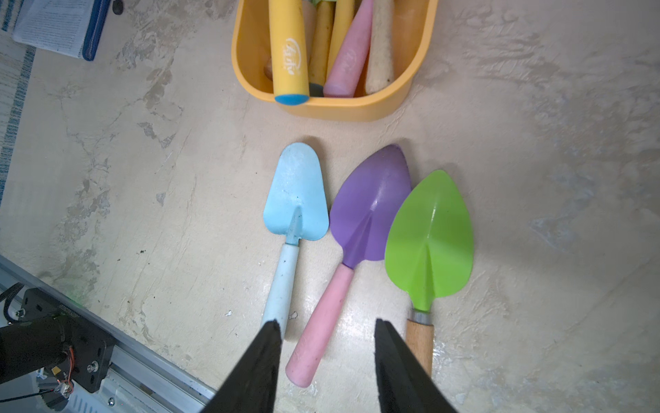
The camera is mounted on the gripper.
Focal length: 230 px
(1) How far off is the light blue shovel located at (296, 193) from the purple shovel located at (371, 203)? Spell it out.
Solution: eight centimetres
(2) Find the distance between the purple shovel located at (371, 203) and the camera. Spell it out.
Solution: twenty-three centimetres
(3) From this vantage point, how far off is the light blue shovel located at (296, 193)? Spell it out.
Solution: twenty-five centimetres
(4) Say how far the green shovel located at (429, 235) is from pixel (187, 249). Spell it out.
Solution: twenty-eight centimetres
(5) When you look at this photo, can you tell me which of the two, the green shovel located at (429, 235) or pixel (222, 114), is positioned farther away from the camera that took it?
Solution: pixel (222, 114)
